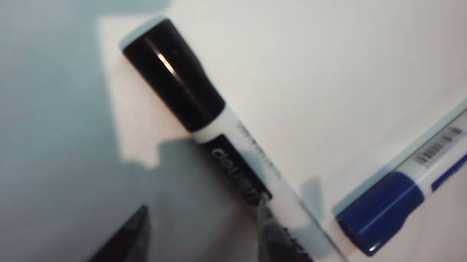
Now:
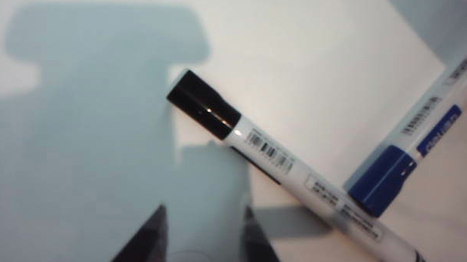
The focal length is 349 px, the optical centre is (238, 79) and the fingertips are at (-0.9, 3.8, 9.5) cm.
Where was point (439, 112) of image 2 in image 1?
[462, 148]
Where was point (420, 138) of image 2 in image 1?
[435, 171]
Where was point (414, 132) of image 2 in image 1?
[431, 164]
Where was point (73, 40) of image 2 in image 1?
out of view
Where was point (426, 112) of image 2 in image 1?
[448, 145]
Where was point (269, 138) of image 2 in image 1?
[254, 139]
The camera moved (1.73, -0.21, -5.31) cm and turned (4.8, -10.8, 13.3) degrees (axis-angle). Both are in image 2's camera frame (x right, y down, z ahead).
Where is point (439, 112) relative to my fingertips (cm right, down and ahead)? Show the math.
Match in image 1: (462, 148)
Lens distortion: small
Without the rotation = (462, 148) rotated by (-4.8, 10.8, -13.3) degrees = (590, 121)
Parallax in x = 590 - 439 = 151 px
Pixels from centre = 590 - 238 = 352 px
Depth = (focal length · move right - pixels from centre · move ahead) / parallax = (349 · 1.73 - 352 · (-5.31)) / 151 = (603.77 - (-1869.12)) / 151 = 2472.89 / 151 = 16.4 cm
Right of the camera ≈ 9.3 cm
Down from the camera ≈ 1.6 cm
From the fingertips = (right, down, depth) - fingertips = (9.3, 1.6, 16.4) - (-0.9, 3.8, 9.5) = (10.2, -2.2, 6.9) cm
Is that point where the fingertips would close? no
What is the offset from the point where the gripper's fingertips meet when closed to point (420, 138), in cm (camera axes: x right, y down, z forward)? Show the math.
Match in image 1: (435, 171)
Lens distortion: small
Without the rotation = (435, 171) rotated by (-4.8, 10.8, -13.3) degrees = (563, 154)
Parallax in x = 563 - 420 = 143 px
Pixels from centre = 563 - 238 = 325 px
Depth = (focal length · move right - pixels from centre · move ahead) / parallax = (349 · 1.73 - 325 · (-5.31)) / 143 = (603.77 - (-1725.75)) / 143 = 2329.52 / 143 = 16.3 cm
Right of the camera = (x - centre x) · depth / focal length = (420 - 238) · 16.3 / 349 = 8.5 cm
Down from the camera = (y - centre y) · depth / focal length = (138 - 79) · 16.3 / 349 = 2.8 cm
From the fingertips = (right, down, depth) - fingertips = (8.5, 2.8, 16.3) - (-0.9, 3.8, 9.5) = (9.4, -1.0, 6.8) cm
Is that point where the fingertips would close? no
